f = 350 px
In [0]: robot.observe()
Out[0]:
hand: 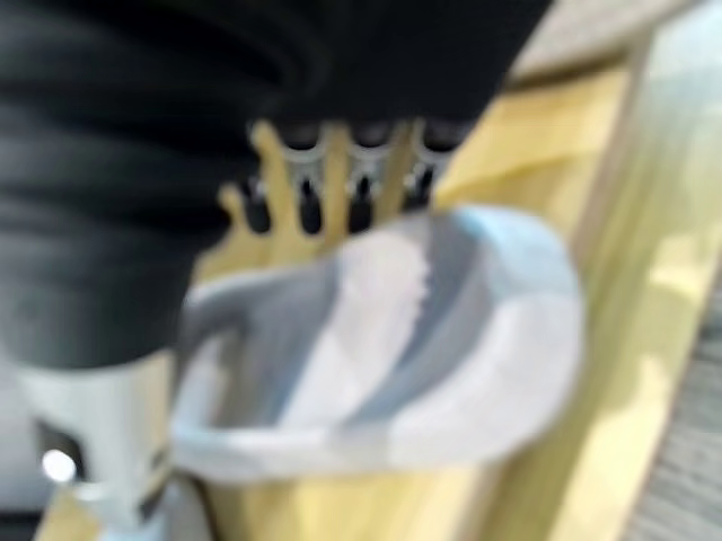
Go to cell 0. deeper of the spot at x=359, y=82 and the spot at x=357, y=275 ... The spot at x=357, y=275
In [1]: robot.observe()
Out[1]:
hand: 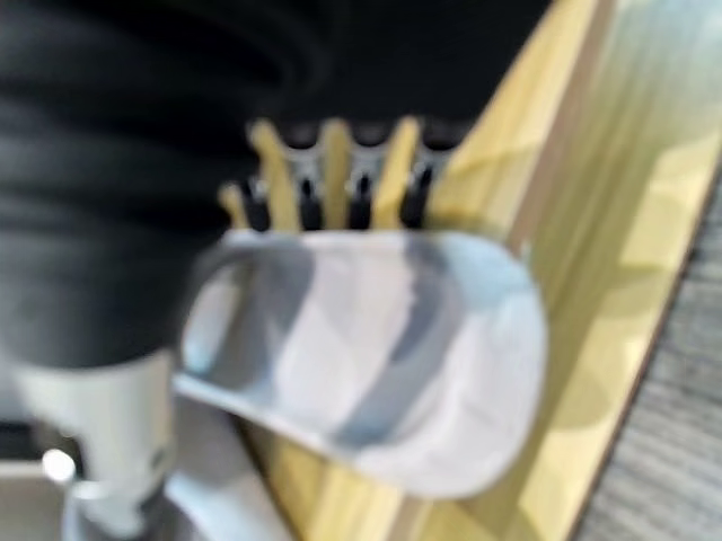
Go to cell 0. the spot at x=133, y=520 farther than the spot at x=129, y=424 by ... 1 in
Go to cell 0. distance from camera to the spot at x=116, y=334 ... 3 in
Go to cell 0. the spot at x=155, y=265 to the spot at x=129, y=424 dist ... 2 in
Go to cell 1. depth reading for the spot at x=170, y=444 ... 4 in
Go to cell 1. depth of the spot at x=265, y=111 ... 3 in
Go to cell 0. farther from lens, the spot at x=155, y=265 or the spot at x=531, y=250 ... The spot at x=531, y=250
